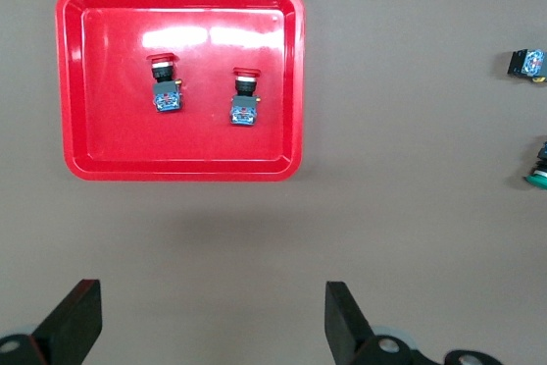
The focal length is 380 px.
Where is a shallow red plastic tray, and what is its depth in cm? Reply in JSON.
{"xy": [219, 28], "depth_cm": 53.1}
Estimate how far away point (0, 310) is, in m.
0.595
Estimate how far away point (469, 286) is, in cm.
59.0
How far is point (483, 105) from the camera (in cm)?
54.7
